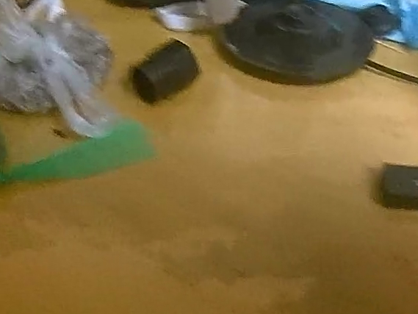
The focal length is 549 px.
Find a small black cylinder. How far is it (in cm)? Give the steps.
Position in the image: (167, 70)
Opposite edges: (134, 91), (194, 54)
Apparent span = sqrt((194 - 134)^2 + (91 - 54)^2) = 70 px
Actual span: about 5.6 cm
Depth = focal length * actual span / apparent span = 549 * 5.6 / 70 = 43.9 cm
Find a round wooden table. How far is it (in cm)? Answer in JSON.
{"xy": [247, 224], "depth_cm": 35.5}
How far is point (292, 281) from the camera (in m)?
0.331
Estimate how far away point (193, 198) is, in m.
0.367
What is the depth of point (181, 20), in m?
0.489
